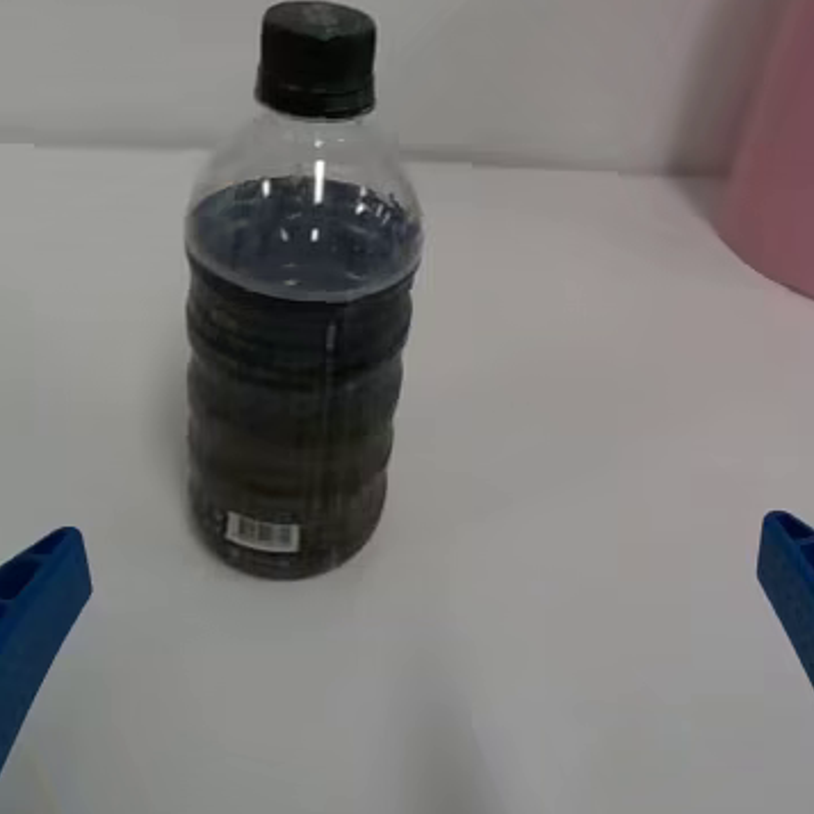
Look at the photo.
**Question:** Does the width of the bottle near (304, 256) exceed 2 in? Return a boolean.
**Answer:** true

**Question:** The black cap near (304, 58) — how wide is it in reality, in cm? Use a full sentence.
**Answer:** The real-world width of the black cap near (304, 58) is close to 2.9 cm.

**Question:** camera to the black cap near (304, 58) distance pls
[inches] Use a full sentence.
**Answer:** From where the picture was taken, the black cap near (304, 58) is about 8.8 in away.

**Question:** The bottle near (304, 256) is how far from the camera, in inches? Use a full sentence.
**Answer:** From where the picture was taken, the bottle near (304, 256) is about 9.3 in away.

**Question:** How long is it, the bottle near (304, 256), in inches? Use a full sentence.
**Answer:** Measured along its longest side, the bottle near (304, 256) is about 7.0 in.

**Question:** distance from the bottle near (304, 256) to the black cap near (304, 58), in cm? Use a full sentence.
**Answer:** The straight-line distance between the bottle near (304, 256) and the black cap near (304, 58) is 5.1 cm.

